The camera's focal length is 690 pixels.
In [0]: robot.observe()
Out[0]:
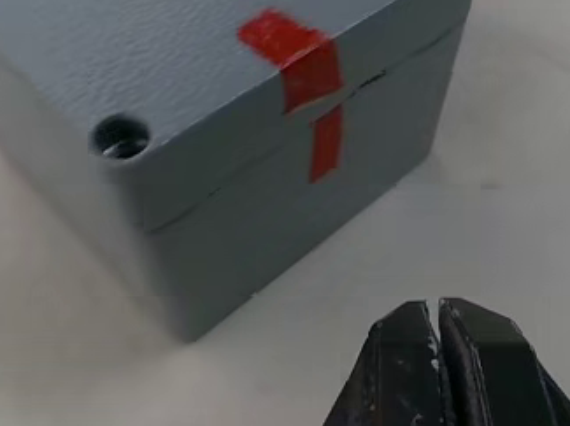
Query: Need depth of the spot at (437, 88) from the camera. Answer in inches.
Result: ~5.7 in.
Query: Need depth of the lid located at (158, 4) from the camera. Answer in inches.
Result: ~4.6 in.
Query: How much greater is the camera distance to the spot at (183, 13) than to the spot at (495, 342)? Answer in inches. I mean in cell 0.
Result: ~1.7 in.
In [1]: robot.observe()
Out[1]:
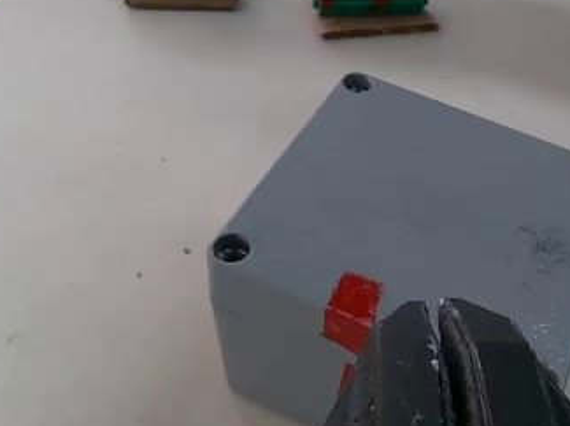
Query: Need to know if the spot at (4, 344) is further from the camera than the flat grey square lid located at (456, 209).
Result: Yes.
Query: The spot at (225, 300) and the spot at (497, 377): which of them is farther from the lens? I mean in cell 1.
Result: The spot at (225, 300).
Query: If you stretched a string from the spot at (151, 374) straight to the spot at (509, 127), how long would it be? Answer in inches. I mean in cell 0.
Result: ~4.1 in.
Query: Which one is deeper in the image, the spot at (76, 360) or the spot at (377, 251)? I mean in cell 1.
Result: The spot at (76, 360).
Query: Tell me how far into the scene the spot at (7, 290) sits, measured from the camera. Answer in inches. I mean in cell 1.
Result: ~8.1 in.
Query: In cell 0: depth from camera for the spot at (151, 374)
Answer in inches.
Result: ~5.5 in.
